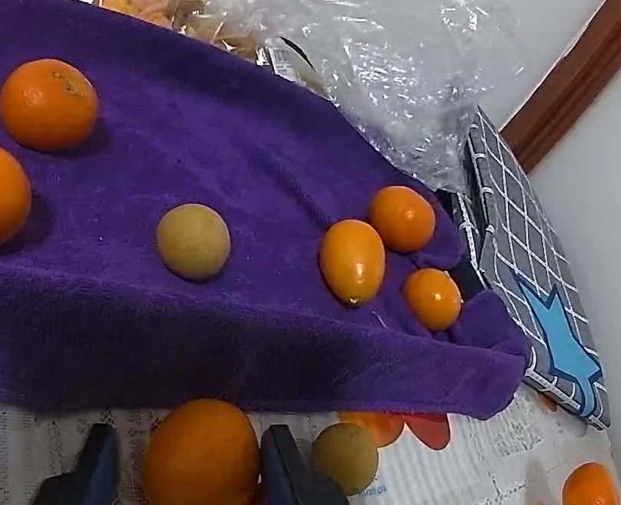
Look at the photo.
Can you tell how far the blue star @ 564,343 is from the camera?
About 15.8 inches

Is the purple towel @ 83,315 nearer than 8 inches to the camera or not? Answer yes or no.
Yes

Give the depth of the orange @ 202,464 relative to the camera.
About 4.0 inches

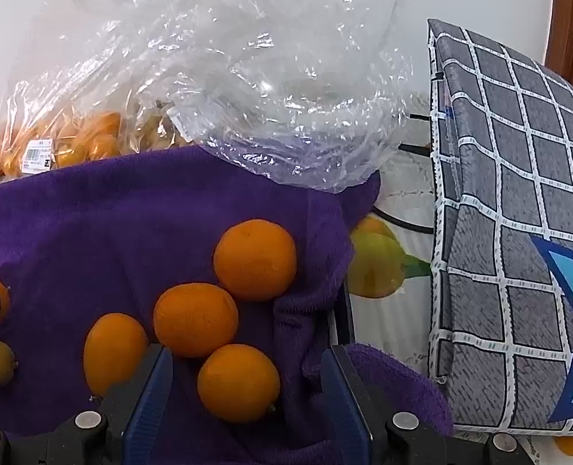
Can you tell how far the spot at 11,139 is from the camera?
About 11.8 inches

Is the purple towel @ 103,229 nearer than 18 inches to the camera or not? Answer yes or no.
Yes

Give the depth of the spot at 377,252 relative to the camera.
About 8.3 inches

